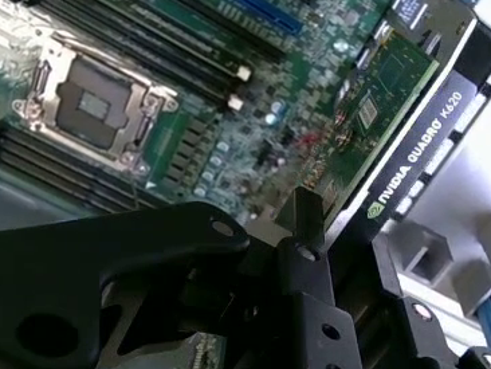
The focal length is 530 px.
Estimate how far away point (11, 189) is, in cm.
39.8
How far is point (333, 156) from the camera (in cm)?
15.1
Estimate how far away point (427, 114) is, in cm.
12.4
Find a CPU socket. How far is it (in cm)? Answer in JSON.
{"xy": [91, 103], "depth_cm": 36.7}
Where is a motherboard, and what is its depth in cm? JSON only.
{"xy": [103, 70], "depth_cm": 35.5}
